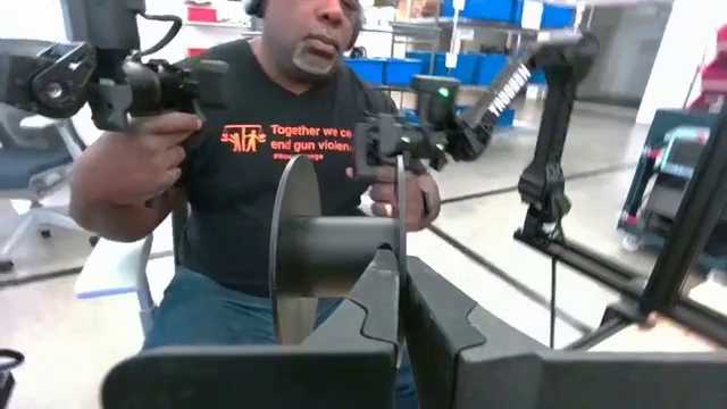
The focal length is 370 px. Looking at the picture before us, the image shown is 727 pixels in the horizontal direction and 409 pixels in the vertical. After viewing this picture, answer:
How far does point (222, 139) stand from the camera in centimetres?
60.4

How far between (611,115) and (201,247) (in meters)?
5.522

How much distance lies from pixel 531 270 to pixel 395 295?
2.216 m

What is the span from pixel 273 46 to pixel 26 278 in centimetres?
196.8

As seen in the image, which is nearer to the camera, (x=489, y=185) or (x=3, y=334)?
(x=3, y=334)

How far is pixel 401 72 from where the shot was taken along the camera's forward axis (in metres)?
2.560

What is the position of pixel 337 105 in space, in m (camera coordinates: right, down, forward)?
(-0.050, -0.184, 0.666)

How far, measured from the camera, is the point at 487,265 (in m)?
2.123

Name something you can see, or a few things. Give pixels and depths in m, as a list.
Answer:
- black spool [329, 245]: 0.120 m
- person [284, 102]: 0.627 m

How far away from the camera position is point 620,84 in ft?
15.001

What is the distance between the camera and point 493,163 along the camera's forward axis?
3.978 m

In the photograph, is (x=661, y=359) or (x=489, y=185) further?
(x=489, y=185)

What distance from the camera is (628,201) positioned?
2232mm

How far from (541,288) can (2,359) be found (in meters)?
2.017

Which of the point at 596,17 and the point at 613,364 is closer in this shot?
the point at 613,364

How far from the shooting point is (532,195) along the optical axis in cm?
73.6

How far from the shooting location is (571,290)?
178.3cm

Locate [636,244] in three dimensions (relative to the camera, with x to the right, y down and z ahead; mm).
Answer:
(1677, 236, 2249)
